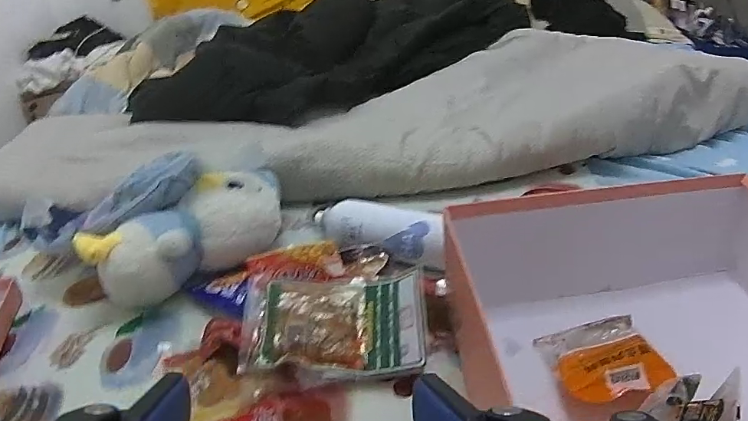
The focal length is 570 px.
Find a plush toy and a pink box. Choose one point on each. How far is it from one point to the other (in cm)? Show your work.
Plush toy: at (225, 219), depth ≈ 62.7 cm
Pink box: at (728, 281), depth ≈ 48.6 cm
Gap in the image plane ≈ 54.7 cm
Depth gap = 62.7 - 48.6 = 14.1 cm
Distance = sqrt(gap in the image plane^2 + depth gap^2) = sqrt(54.7^2 + 14.1^2) = 56.5 cm
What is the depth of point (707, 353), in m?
0.416
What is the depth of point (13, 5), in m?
1.798
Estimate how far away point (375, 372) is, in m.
0.470
